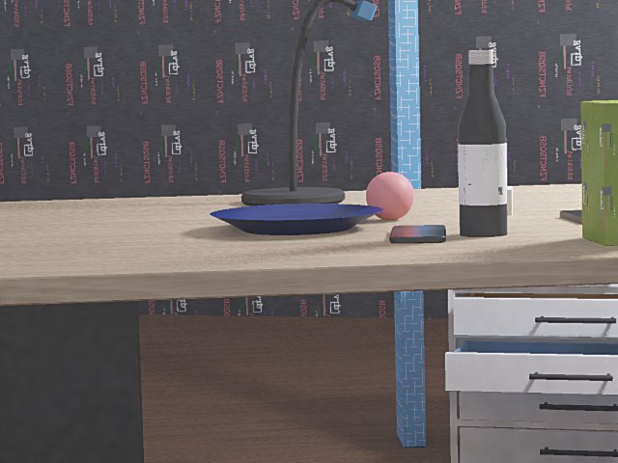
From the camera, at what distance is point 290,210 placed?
93.12 inches

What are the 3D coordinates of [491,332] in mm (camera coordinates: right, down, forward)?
(370, 204, 3463)

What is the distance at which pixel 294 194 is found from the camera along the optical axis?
2.623 metres

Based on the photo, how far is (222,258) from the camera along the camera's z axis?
1966 millimetres

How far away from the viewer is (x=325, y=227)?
7.190 ft

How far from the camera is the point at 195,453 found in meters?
3.782

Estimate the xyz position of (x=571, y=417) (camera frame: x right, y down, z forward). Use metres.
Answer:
(0.535, 0.380, 3.496)

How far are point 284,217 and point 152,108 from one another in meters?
3.466

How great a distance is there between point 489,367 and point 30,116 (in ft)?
9.528

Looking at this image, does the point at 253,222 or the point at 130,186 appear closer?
the point at 253,222

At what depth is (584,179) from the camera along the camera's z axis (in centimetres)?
207.0

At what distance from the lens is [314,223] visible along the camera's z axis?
2.170m

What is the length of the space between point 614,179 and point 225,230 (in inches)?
22.00

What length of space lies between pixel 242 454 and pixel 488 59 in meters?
1.829

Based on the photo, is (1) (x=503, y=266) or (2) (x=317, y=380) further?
(2) (x=317, y=380)

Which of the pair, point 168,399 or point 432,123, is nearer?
point 168,399

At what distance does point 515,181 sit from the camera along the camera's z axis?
5.485 meters

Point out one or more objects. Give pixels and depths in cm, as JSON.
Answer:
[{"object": "plate", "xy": [296, 214], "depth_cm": 235.7}, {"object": "bottle", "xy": [482, 154], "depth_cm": 211.0}]
